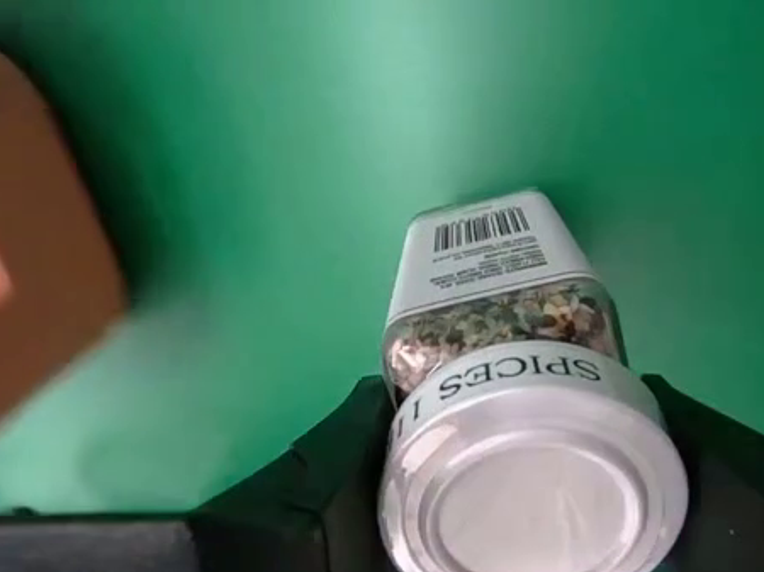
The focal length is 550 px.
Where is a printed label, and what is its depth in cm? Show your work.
Pixel: (488, 246)
Opposite edges: (398, 270), (567, 231)
Apparent size = √((567 - 398)² + (270 - 231)²) = 173 px
Real size ≈ 3.9 cm
Distance from the camera = focal length · real size / apparent size = 550 · 3.9 / 173 = 12.4 cm
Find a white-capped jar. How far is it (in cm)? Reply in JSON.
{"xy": [533, 508], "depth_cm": 7.5}
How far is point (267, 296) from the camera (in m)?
0.21
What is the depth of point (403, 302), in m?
0.11
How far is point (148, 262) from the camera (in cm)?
22.0
